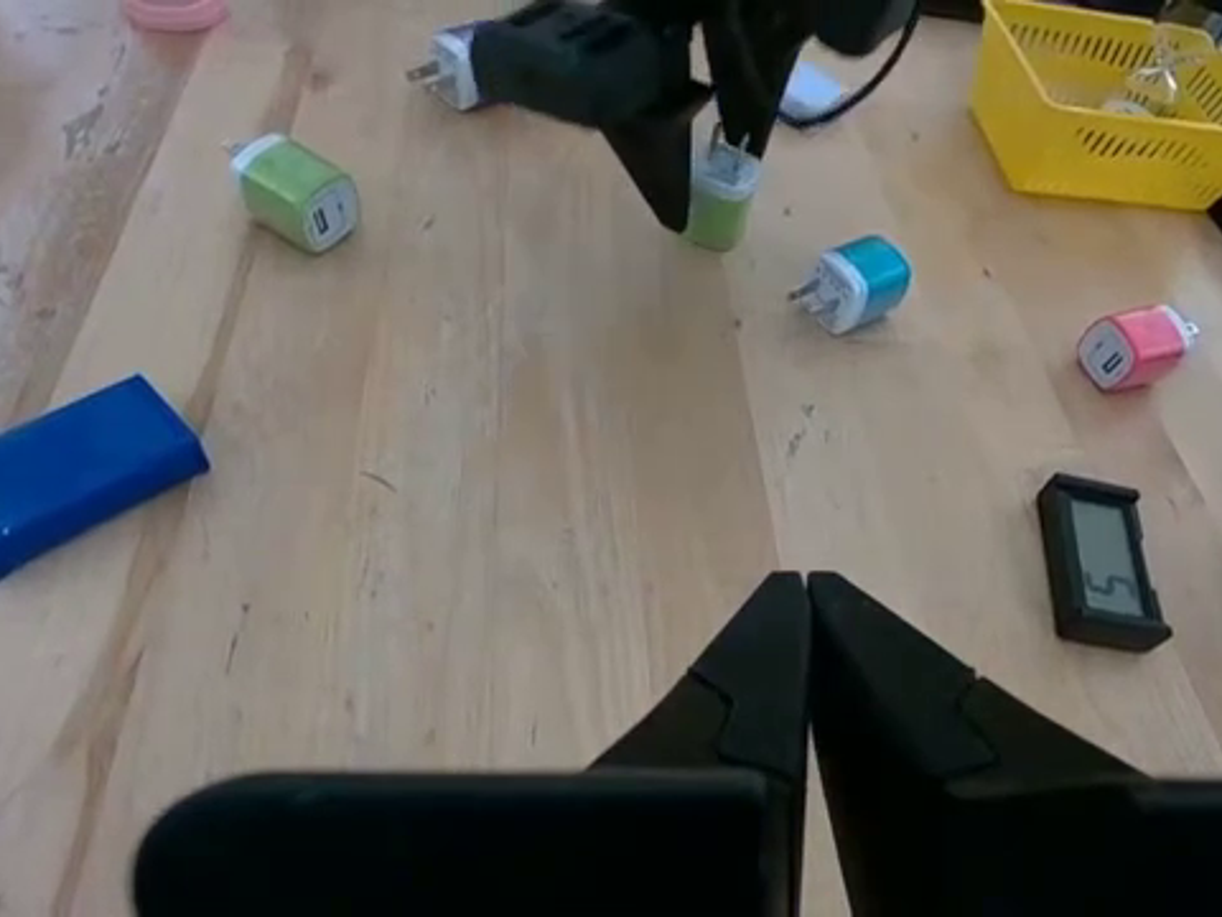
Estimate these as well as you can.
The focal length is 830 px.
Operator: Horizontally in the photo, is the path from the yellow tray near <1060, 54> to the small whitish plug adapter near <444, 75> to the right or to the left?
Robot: left
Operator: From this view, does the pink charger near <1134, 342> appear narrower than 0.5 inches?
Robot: No
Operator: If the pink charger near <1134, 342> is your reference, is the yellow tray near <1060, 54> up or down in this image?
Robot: up
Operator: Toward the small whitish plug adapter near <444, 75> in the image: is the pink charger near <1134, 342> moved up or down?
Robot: up
